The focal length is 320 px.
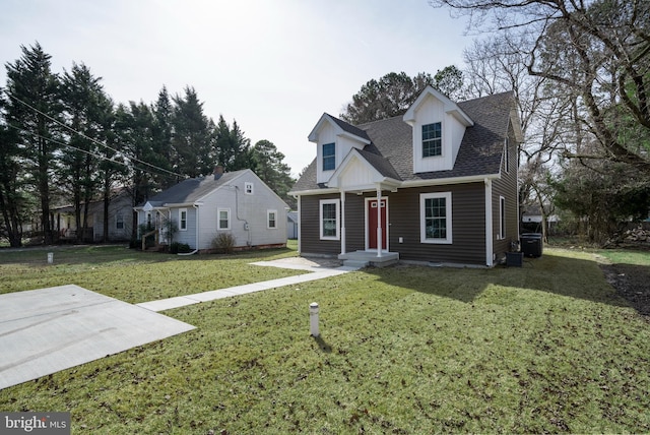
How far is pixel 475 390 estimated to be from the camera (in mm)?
3105

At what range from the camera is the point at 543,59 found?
779 centimetres

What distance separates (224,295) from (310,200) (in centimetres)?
821

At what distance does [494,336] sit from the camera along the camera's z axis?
4480 mm

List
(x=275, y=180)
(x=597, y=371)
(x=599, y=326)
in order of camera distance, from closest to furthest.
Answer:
(x=597, y=371) → (x=599, y=326) → (x=275, y=180)

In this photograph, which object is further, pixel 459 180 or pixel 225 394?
pixel 459 180

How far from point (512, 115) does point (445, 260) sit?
7.04m

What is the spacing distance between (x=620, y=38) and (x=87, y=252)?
2401 cm

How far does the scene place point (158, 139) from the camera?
29641mm

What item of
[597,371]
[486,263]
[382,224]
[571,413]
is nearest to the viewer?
[571,413]

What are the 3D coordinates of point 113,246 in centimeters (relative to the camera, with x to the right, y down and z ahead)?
(-1551, 212, 2309)

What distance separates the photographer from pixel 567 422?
263cm

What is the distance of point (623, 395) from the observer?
3018 millimetres

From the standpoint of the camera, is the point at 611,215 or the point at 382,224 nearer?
the point at 382,224

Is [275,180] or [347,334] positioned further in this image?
[275,180]

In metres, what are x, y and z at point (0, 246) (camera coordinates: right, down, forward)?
(-24.42, 2.18, 23.72)

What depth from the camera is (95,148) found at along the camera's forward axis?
2488cm

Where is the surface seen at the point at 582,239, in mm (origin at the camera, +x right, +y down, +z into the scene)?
(16196, 1374, 19828)

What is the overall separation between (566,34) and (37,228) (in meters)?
43.1

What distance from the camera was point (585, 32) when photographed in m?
6.39

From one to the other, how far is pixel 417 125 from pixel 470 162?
2387mm

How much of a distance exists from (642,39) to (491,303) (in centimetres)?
588

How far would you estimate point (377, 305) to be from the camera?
20.0 ft
